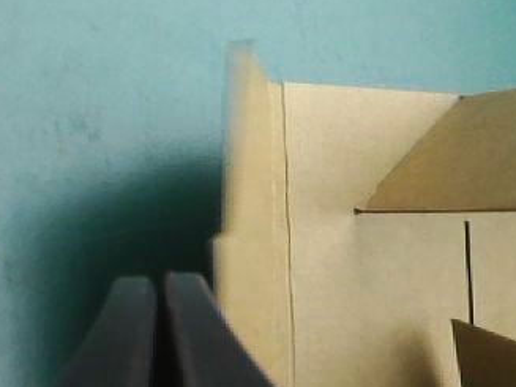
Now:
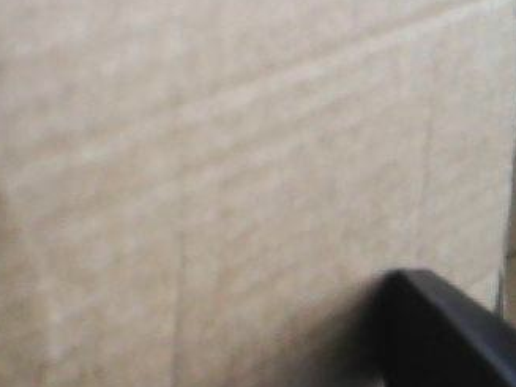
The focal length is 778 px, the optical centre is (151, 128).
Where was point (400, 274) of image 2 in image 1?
on the gripper
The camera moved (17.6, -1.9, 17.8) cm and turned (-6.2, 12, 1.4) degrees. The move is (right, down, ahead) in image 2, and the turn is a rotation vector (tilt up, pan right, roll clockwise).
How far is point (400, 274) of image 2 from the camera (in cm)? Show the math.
Same point in image 1: it moves with the camera, so can't triangulate
Depth: about 11.5 cm
